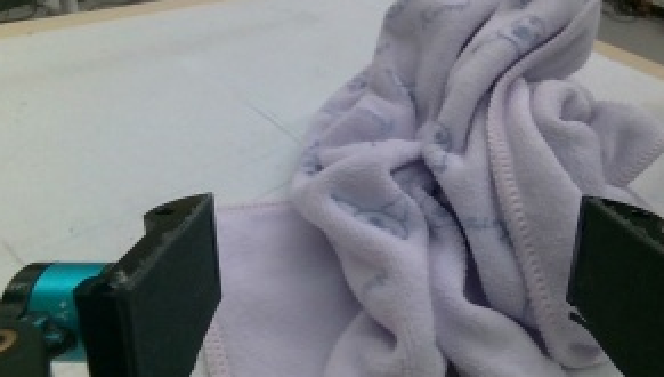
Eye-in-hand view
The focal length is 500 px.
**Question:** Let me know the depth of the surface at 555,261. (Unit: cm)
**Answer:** About 15.5 cm

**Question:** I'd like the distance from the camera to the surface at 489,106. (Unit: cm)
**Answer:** About 18.4 cm

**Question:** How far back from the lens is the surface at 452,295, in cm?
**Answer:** About 15.4 cm

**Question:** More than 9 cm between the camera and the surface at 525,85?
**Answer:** Yep

